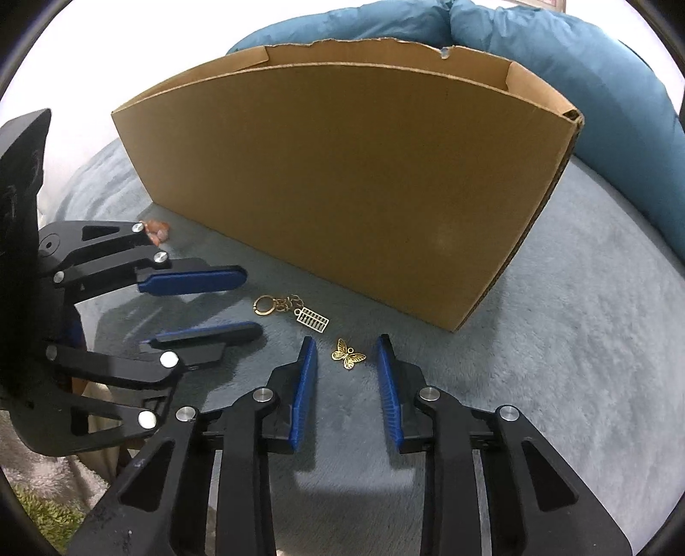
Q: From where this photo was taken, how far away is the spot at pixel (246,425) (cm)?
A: Approximately 6.3 centimetres.
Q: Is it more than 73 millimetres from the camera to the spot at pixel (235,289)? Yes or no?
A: yes
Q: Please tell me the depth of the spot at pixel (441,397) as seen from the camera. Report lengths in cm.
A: It's roughly 7.5 centimetres from the lens.
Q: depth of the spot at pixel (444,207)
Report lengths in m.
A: Looks like 0.070 metres.
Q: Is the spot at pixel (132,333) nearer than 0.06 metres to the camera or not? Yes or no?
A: no
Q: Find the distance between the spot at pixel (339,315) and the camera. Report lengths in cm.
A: About 13.3 centimetres.
